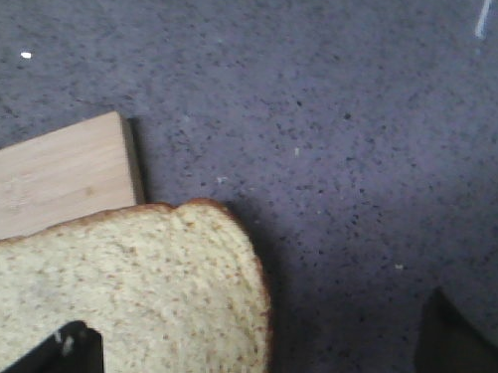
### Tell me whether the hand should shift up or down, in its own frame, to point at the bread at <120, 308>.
down

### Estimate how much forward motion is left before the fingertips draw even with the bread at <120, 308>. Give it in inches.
4 inches

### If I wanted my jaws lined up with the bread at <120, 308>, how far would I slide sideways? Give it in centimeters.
6 centimeters to the left

